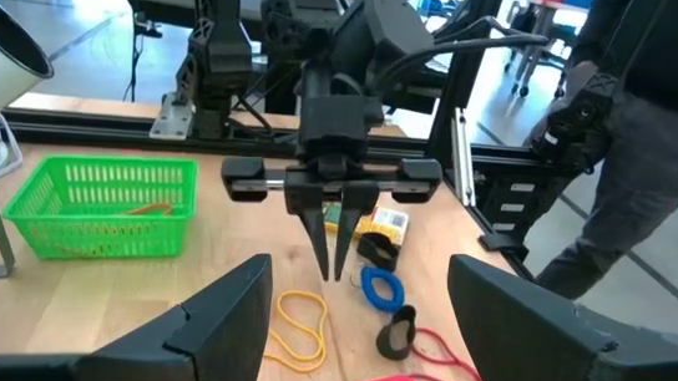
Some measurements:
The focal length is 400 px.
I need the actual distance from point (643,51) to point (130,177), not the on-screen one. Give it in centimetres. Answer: 80.2 cm.
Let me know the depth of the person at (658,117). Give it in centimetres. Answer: 71.3 cm.
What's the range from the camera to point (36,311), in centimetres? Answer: 31.1 cm.
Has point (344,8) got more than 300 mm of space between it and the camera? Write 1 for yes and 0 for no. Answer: 1
